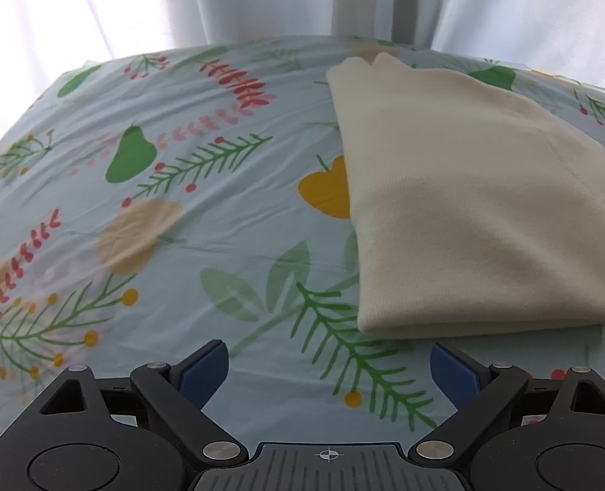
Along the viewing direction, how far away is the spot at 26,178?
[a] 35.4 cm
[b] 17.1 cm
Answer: a
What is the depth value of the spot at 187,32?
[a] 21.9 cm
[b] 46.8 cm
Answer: b
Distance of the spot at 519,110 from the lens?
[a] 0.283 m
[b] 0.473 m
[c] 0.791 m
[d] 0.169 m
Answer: a
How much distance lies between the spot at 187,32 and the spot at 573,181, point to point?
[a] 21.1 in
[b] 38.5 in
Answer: a
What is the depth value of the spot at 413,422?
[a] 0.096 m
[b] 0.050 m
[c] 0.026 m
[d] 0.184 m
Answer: d
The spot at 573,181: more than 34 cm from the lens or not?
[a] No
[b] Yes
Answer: a
